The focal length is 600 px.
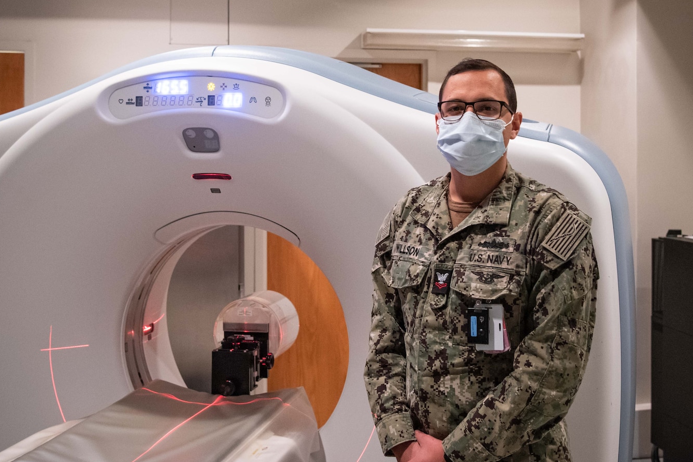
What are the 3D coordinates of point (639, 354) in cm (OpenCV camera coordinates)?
(131, 55, 275)

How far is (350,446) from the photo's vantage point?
56.5 inches

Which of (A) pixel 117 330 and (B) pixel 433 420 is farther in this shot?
(A) pixel 117 330

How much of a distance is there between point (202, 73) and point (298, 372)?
1.90 metres

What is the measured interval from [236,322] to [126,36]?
168 centimetres

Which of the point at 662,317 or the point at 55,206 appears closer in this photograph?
the point at 55,206

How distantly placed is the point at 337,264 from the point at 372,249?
0.12m

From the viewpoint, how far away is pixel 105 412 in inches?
57.6

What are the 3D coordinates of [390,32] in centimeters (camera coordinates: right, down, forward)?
(20, -90, 269)

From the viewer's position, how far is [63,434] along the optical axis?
1316 mm

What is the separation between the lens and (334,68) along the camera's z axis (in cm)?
146

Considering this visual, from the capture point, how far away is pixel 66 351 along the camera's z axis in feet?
5.17

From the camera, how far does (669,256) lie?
237 cm

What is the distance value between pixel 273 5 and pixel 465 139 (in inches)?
82.5

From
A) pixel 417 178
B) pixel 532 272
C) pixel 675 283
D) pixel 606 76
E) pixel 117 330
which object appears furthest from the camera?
pixel 606 76

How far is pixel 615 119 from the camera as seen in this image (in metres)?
2.74

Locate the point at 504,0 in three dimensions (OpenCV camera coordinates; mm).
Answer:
(773, -1135, 2941)

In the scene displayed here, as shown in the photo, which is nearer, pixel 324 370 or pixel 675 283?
pixel 675 283

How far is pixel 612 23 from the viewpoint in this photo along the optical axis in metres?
2.75

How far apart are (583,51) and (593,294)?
2372mm

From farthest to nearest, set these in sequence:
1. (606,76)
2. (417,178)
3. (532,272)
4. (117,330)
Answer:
(606,76)
(117,330)
(417,178)
(532,272)

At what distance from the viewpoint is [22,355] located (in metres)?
1.58

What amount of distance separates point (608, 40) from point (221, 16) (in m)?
1.80
